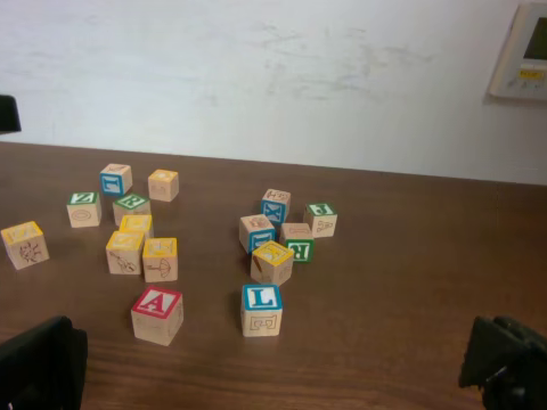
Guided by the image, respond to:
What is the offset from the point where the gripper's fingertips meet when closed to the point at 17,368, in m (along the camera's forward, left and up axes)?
(-0.031, 0.042, 0.005)

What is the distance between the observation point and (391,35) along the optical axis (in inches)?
21.49

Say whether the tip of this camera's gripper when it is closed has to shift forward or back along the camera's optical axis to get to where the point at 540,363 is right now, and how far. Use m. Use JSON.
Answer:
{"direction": "back", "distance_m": 0.026}

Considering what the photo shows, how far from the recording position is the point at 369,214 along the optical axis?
1.668 feet

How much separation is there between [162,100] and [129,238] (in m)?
0.305

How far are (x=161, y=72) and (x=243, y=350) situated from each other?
1.453 feet

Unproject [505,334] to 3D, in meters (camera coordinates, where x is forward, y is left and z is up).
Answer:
(0.077, -0.047, -0.027)

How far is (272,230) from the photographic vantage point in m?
0.395

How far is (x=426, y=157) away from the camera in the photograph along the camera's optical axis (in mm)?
642

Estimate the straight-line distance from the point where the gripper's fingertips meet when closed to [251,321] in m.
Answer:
0.210

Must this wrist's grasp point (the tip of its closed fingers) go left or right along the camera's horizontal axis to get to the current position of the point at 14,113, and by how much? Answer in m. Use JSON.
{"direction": "left", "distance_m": 0.169}

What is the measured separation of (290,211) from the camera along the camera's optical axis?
49.6cm

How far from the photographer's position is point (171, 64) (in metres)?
0.555

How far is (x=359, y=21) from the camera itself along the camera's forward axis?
21.01 inches

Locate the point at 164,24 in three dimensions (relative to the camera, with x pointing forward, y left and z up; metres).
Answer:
(0.528, 0.159, 0.263)

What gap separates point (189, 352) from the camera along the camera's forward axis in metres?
0.286

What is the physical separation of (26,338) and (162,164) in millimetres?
539

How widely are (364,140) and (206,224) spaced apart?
32.0 centimetres

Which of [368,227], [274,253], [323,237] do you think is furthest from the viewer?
[368,227]

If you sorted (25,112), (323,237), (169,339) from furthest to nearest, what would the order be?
(25,112), (323,237), (169,339)

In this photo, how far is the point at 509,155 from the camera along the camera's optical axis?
64.8 cm

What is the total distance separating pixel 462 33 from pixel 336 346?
1.625 ft

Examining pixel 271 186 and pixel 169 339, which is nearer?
pixel 169 339

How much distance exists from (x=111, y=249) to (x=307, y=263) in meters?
0.198

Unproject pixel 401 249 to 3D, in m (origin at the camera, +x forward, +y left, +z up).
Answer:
(0.444, -0.151, -0.053)

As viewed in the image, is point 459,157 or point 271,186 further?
point 459,157

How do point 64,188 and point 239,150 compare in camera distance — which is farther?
point 239,150
